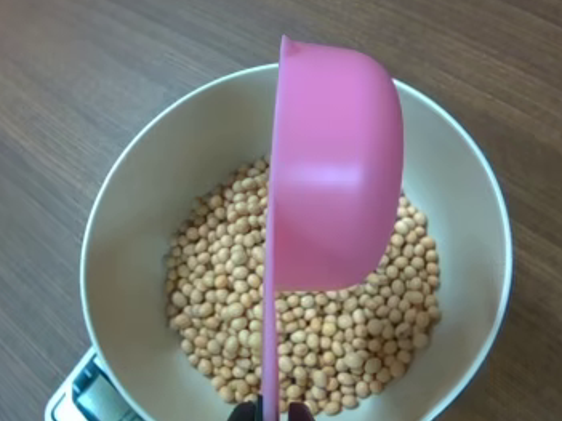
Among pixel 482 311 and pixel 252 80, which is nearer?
pixel 482 311

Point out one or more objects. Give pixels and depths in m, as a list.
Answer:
- scoop [337, 159]: 0.104 m
- beans [231, 319]: 0.233 m

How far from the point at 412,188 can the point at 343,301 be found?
63mm

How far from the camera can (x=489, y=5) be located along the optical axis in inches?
14.14

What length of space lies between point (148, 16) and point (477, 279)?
32.7 centimetres

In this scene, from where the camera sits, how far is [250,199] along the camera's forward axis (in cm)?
25.7

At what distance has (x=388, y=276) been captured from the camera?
0.24 m

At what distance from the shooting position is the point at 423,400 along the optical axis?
18.3 cm

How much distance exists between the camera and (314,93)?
0.355 feet

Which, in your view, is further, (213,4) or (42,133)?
(213,4)

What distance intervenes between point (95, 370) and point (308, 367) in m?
0.12

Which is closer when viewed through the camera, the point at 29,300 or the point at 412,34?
the point at 29,300

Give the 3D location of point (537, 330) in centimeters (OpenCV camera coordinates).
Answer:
(13.3, 6.2, 26.8)

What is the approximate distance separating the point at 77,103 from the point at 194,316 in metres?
0.22

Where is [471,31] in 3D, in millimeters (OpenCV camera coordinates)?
(127, -119, 353)

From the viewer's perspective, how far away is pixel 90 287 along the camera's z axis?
20.9 cm

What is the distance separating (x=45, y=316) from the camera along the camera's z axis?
31.7 centimetres

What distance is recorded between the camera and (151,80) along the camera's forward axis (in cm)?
38.1
